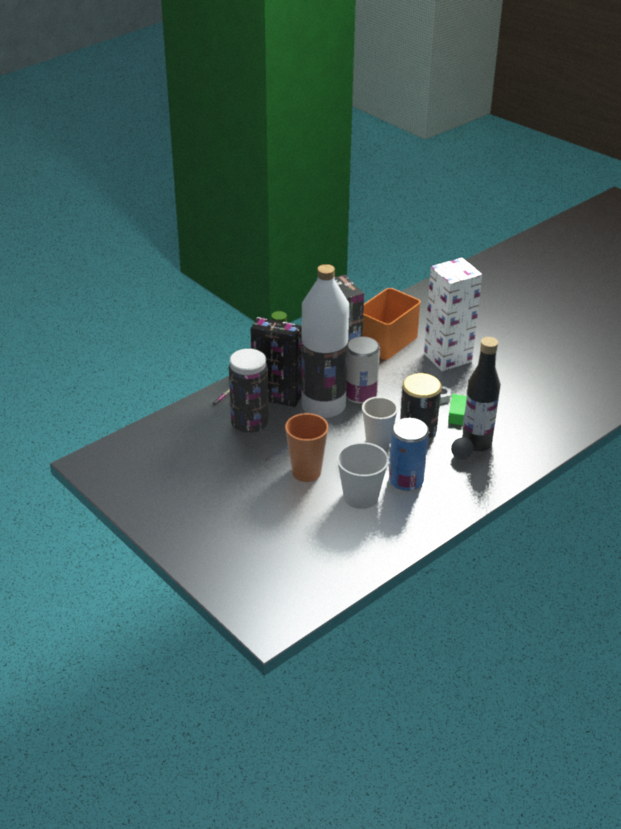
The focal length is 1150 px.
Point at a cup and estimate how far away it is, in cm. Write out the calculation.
Pixel: (379, 420)
Endpoints: (372, 443), (382, 397)
Size in pixels = √((382 - 372)² + (443 - 397)²) = 47 px
Physical size ≈ 8.9 cm
Distance from the camera = focal length × physical size / size in pixels = 1150 × 8.9 / 47 = 217.8 cm
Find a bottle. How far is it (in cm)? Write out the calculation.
Pixel: (483, 398)
Endpoints: (466, 392), (498, 396)
Size in pixels = √((498 - 466)² + (396 - 392)²) = 32 px
Physical size ≈ 5.9 cm
Distance from the camera = focal length × physical size / size in pixels = 1150 × 5.9 / 32 = 212.0 cm
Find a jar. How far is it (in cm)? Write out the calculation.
Pixel: (248, 390)
Endpoints: (247, 349), (249, 432)
Size in pixels = √((249 - 247)² + (432 - 349)²) = 83 px
Physical size ≈ 16.3 cm
Distance from the camera = focal length × physical size / size in pixels = 1150 × 16.3 / 83 = 225.8 cm
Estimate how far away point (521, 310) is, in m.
2.57
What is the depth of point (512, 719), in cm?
259.4
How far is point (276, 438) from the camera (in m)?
2.21
